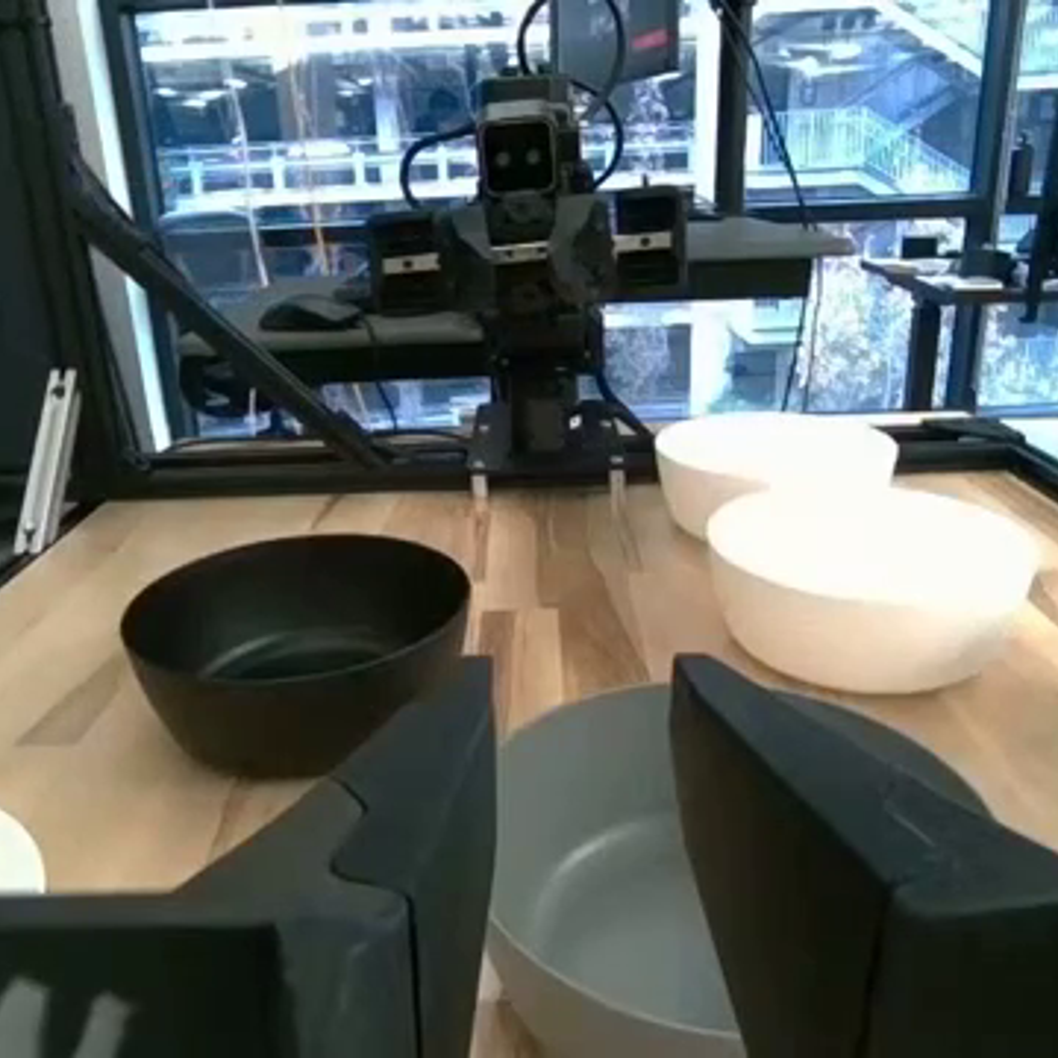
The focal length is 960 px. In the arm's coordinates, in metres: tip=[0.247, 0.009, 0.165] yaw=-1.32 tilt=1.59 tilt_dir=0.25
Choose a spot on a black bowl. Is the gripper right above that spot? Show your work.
Black bowl: at (295, 633)
Going straight down, the gripper lands: below the picture
Offset right in the picture ≈ -0.130 m
Offset up in the picture ≈ 0.372 m
Picture right, in the arm's axes = (cos(yaw), sin(yaw)) = (cos(-1.32), sin(-1.32)) = (0.248, -0.969)
Picture up, in the arm's axes = (-sin(yaw), cos(yaw)) = (0.969, 0.248)
Move = offset right * picture right + offset up * picture up = -0.130 * (0.248, -0.969) + 0.372 * (0.969, 0.248) = (0.328, 0.218) m
New position = tip + move = (0.247, 0.009) + (0.328, 0.218) = (0.575, 0.227) m
Distance to move = sqrt(0.328^2 + 0.218^2) = 0.394 m
Lined up (within 0.02 m)? 0.394 >= 0.02, so no
